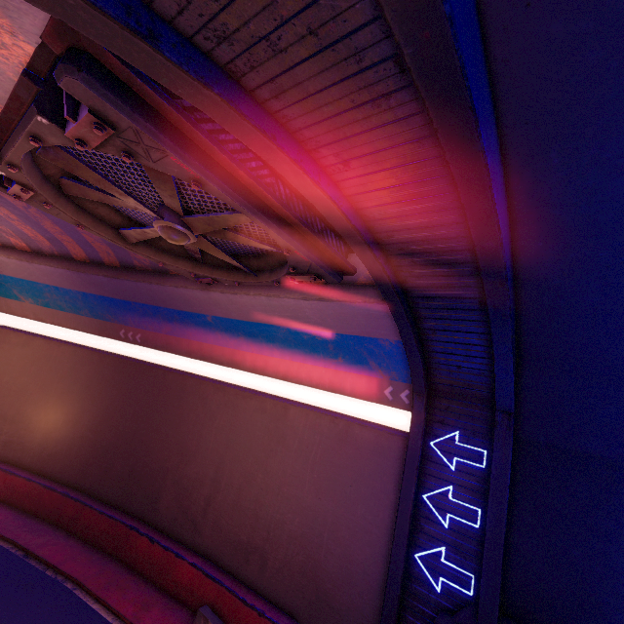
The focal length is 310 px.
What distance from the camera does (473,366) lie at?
801 cm

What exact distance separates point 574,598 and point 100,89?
11.7 metres

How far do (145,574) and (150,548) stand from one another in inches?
33.8

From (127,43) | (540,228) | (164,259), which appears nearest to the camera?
(127,43)

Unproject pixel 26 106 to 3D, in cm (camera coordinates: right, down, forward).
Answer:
(-380, -274, 416)

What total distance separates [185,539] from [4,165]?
1355 cm

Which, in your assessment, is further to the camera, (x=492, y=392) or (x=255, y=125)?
(x=492, y=392)

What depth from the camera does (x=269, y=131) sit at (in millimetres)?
3727

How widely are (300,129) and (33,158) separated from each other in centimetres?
515

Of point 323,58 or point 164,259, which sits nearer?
point 323,58

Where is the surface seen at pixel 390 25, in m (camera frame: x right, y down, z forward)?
(0.58, -2.10, 2.29)

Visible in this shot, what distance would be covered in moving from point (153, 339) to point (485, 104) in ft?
51.8

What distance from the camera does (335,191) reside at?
192 inches

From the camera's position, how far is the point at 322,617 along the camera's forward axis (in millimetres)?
9492

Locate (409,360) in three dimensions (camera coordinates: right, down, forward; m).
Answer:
(2.71, 1.35, 8.73)

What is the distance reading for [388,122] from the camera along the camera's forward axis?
11.7 feet

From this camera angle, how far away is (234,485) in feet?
40.4

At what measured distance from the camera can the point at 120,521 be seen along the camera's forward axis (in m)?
13.0

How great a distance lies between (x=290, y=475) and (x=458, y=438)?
615cm

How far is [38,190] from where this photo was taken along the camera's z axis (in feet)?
20.0

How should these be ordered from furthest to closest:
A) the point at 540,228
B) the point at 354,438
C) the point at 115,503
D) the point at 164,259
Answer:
the point at 115,503 → the point at 354,438 → the point at 164,259 → the point at 540,228

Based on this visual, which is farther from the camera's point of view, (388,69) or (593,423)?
(593,423)

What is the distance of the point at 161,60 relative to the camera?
2801 mm
